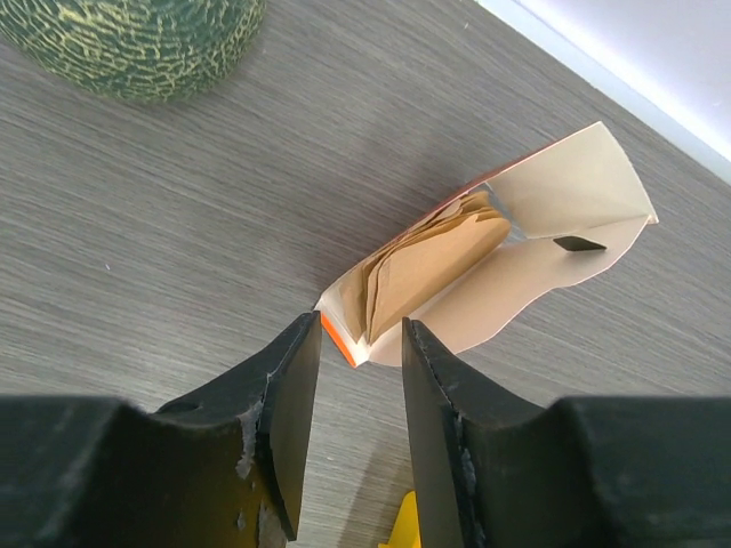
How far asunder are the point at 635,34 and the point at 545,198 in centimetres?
19.8

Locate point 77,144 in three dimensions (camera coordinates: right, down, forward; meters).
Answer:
(-0.154, -0.069, 0.235)

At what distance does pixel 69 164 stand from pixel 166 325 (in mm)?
99

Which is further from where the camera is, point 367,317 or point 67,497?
point 367,317

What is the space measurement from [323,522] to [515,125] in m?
0.30

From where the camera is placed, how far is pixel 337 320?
0.28 m

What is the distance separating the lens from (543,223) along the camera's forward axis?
267mm

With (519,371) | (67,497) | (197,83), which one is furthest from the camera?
(519,371)

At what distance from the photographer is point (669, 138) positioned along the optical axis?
0.39 metres

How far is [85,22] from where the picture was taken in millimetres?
155

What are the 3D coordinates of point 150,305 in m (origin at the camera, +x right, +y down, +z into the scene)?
(-0.121, 0.018, 0.249)

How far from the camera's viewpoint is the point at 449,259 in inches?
9.69

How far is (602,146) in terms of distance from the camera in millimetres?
196

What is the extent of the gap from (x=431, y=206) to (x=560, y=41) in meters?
0.18

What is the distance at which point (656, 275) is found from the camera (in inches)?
14.97

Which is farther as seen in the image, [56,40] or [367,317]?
[367,317]

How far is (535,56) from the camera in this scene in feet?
1.09

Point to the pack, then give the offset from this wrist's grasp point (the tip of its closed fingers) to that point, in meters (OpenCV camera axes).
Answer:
[548, 200], offset (0.101, -0.058, 0.092)
